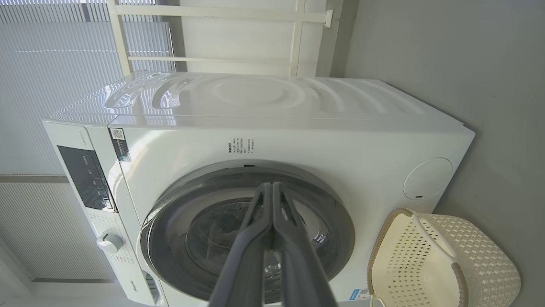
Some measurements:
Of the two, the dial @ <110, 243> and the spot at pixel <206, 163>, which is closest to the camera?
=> The spot at pixel <206, 163>.
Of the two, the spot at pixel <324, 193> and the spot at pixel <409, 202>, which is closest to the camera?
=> The spot at pixel <324, 193>.
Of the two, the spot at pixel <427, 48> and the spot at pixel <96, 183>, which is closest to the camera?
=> The spot at pixel <96, 183>.
